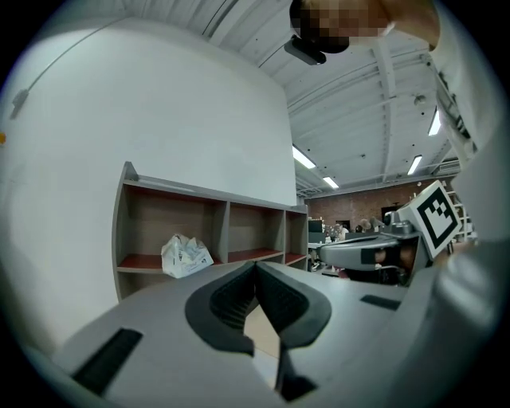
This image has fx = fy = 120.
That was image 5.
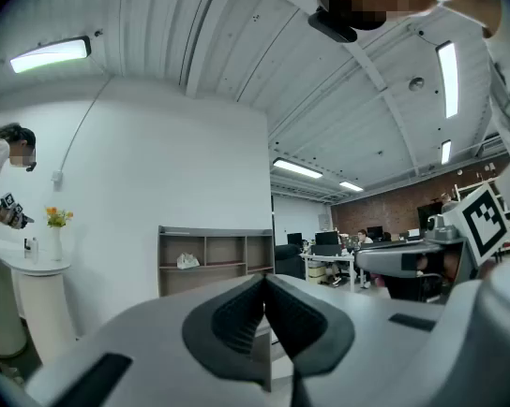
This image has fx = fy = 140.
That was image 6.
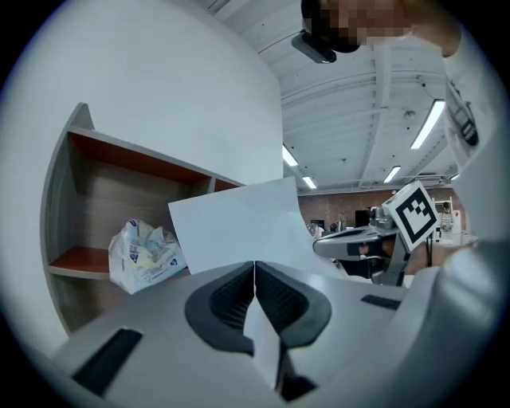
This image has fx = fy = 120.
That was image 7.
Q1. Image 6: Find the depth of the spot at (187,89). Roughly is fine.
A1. approximately 45 inches

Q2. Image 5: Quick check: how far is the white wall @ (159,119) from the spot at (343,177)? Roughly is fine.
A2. approximately 186 inches

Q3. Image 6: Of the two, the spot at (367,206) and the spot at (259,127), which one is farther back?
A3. the spot at (367,206)

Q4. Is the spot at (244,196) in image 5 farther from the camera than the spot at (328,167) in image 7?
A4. nope

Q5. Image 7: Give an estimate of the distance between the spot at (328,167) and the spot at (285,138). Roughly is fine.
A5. approximately 70 inches

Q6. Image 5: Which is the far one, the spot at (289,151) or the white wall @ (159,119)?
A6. the spot at (289,151)

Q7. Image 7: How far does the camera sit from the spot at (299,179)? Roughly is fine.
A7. approximately 156 inches

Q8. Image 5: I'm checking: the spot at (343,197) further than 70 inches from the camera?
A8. yep

